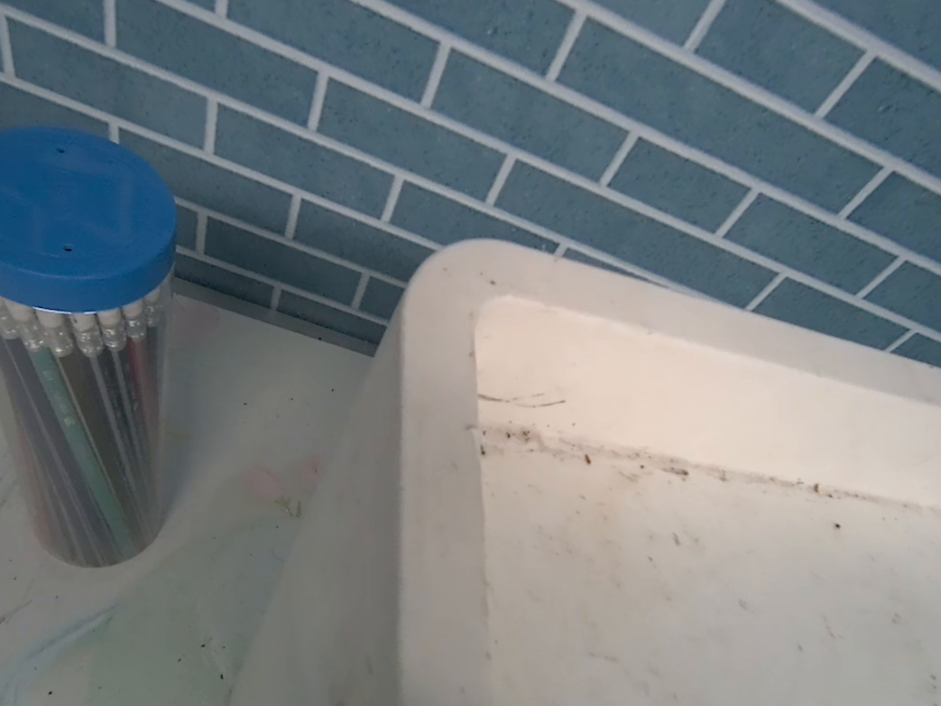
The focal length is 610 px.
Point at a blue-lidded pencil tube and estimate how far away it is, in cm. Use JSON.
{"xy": [60, 215], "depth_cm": 19.0}
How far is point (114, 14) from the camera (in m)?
0.342
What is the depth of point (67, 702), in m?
0.292
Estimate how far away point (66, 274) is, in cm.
18.1
